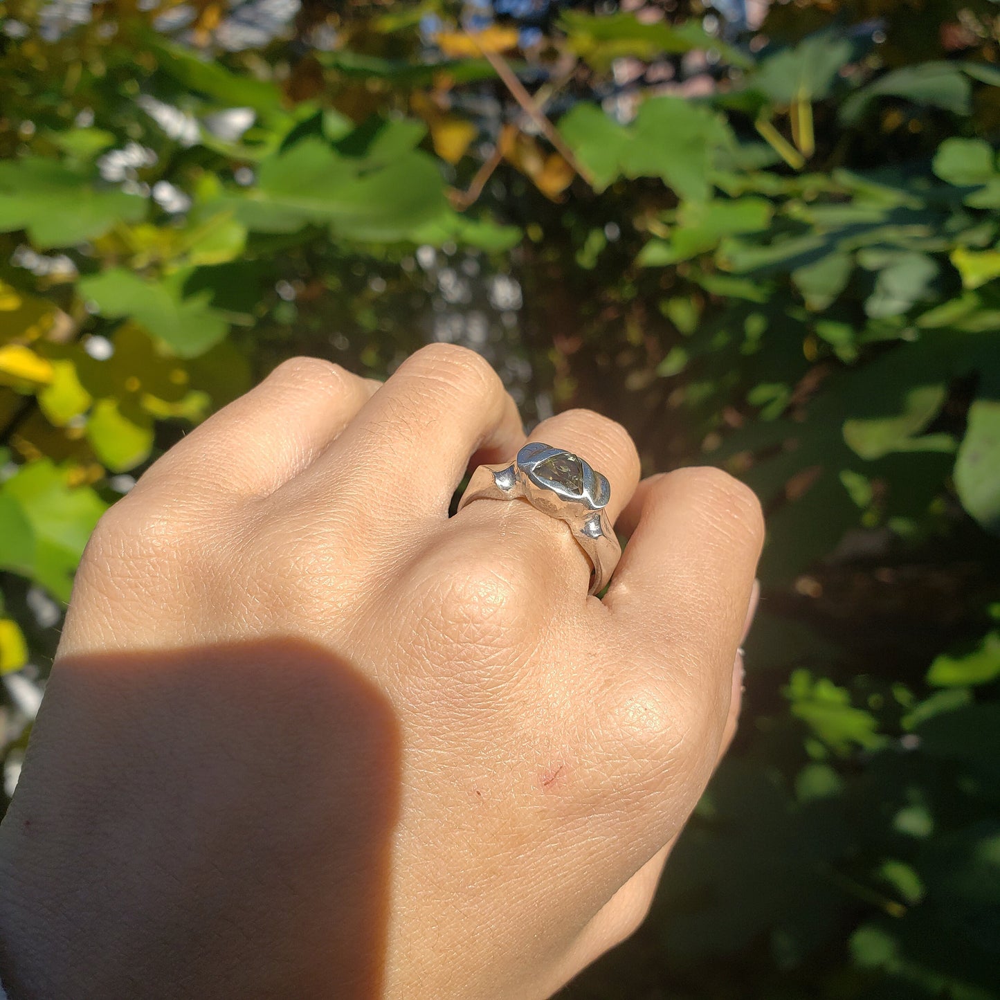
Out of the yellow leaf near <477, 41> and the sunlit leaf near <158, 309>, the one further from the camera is the yellow leaf.
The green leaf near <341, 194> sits 0.521 metres from the camera.
